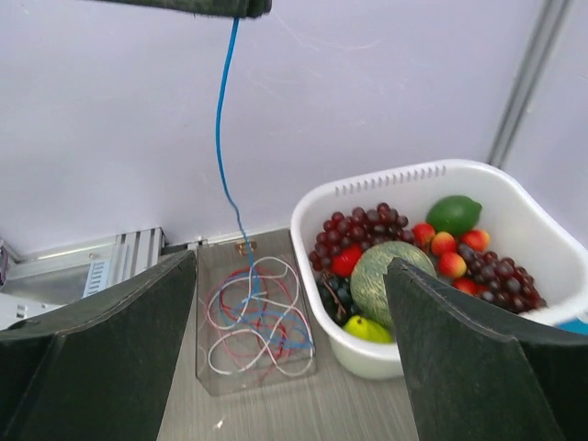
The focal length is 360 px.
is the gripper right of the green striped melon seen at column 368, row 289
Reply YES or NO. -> NO.
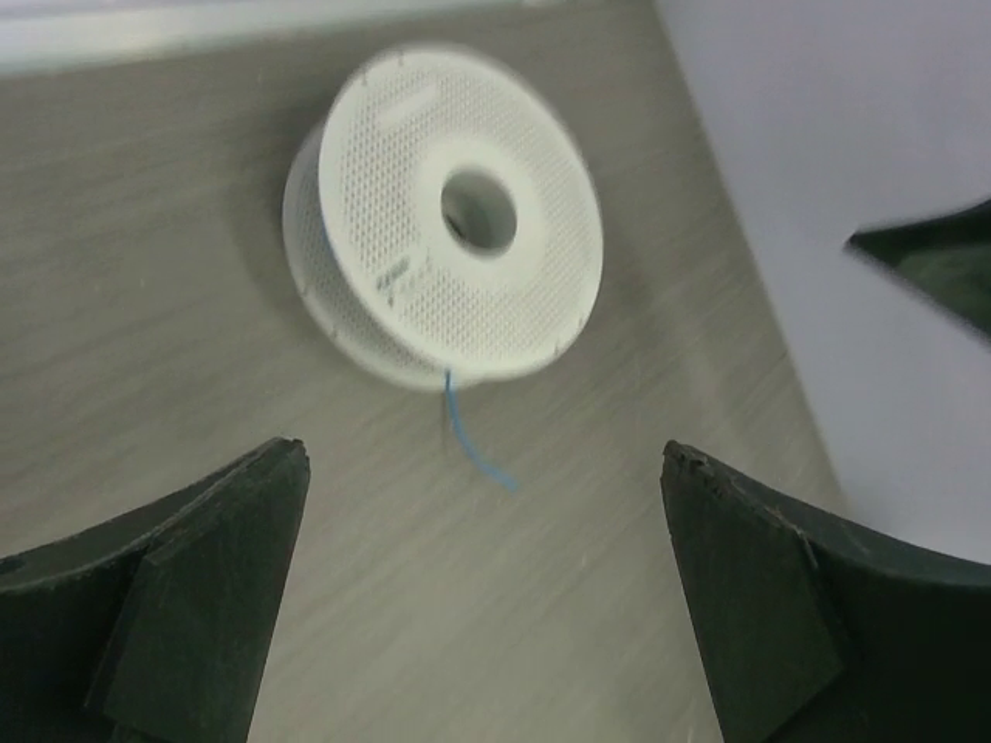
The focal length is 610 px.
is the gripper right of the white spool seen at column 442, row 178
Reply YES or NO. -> YES.
